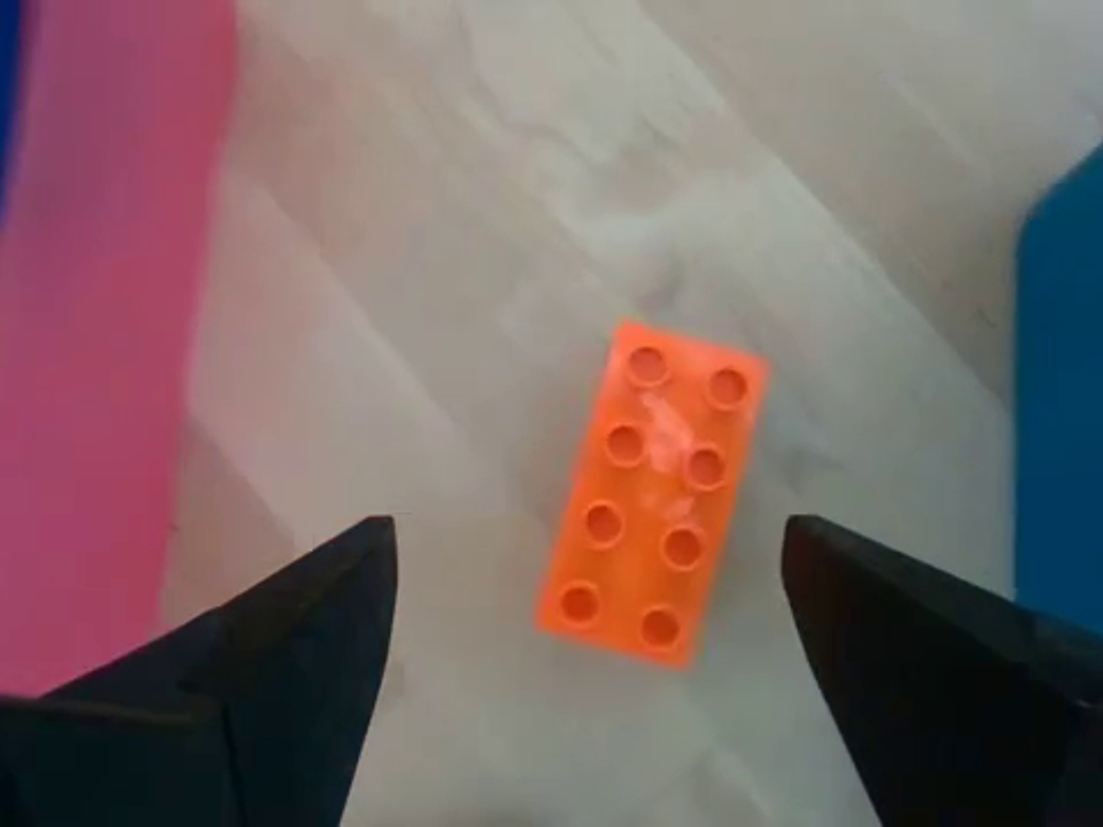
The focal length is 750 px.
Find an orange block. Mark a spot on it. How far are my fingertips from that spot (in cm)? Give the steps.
Where the fingertips would meet: at (590, 545), depth ≈ 10.9 cm
Orange block: at (665, 492), depth ≈ 14.5 cm
Forward = object depth - fingertip depth = 14.5 - 10.9 = 3.6 cm
Right of the fingertips ≈ 1.8 cm
Down from the fingertips ≈ -0.4 cm
Distance = √(forward² + right² + down²) = √(3.6² + 1.8² + (-0.4)²) = 4.0 cm
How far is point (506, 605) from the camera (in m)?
0.165
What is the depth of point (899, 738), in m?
0.079
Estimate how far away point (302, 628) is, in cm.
7.2
